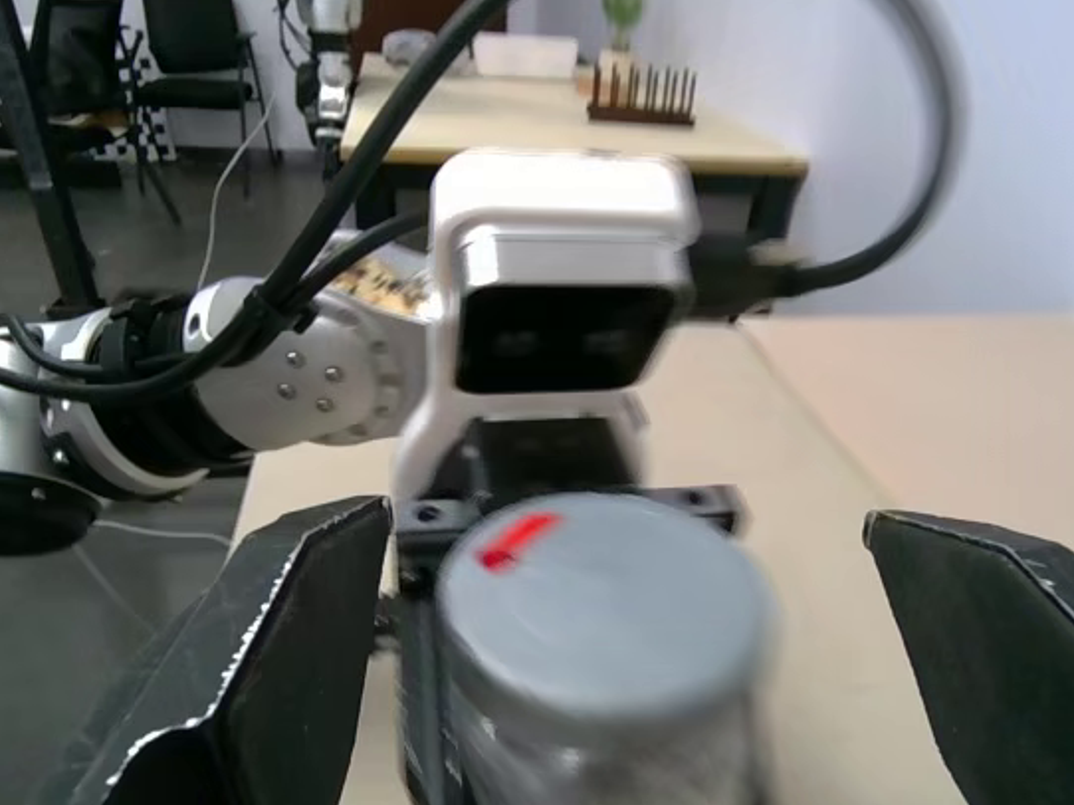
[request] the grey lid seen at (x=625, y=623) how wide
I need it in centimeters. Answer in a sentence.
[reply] The grey lid seen at (x=625, y=623) has a width of 4.4 centimeters.
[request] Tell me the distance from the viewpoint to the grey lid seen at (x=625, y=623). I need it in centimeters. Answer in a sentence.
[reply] In camera coordinates, the grey lid seen at (x=625, y=623) has a depth of 10.1 centimeters.
